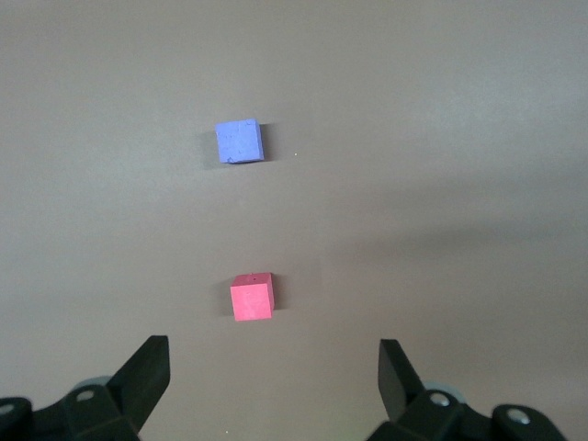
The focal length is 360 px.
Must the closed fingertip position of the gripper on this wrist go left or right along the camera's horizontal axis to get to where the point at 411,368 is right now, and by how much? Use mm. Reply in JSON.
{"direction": "right", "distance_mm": 50}

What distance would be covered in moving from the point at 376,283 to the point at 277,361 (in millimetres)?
228

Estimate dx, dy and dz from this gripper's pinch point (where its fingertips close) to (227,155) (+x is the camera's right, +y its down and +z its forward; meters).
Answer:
(-0.094, -0.165, 0.368)

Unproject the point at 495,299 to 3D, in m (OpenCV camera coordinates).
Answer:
(0.349, 0.133, 0.620)

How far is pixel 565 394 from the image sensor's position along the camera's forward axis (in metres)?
0.644

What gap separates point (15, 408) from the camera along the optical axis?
10.2cm

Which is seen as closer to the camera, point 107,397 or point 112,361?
point 107,397

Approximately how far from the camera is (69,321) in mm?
636

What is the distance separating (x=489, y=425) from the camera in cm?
10.0

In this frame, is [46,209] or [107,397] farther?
[46,209]

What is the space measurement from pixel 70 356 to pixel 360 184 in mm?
607

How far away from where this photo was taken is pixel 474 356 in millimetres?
636

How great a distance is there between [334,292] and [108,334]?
415 mm

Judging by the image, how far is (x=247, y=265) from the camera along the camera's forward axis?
0.618 m

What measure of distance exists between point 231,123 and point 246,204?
5.49 inches

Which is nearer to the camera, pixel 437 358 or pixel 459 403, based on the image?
pixel 459 403

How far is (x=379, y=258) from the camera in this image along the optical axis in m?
0.612

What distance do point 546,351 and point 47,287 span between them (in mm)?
898

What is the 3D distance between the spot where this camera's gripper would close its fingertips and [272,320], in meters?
0.481

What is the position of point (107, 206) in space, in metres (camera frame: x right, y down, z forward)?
(-0.324, -0.031, 0.604)

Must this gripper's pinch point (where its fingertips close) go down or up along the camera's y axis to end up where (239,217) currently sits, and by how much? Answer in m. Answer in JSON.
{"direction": "up", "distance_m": 0.074}

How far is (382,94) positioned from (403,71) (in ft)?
0.158

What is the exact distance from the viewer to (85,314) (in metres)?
0.634

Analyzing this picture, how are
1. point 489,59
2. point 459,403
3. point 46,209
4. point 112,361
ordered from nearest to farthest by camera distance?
point 459,403 < point 489,59 < point 46,209 < point 112,361

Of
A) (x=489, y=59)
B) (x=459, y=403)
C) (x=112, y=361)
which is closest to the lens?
(x=459, y=403)

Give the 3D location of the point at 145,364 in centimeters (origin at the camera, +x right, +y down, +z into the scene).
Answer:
(-5.5, 5.1, 12.9)

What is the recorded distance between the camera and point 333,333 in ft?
2.078
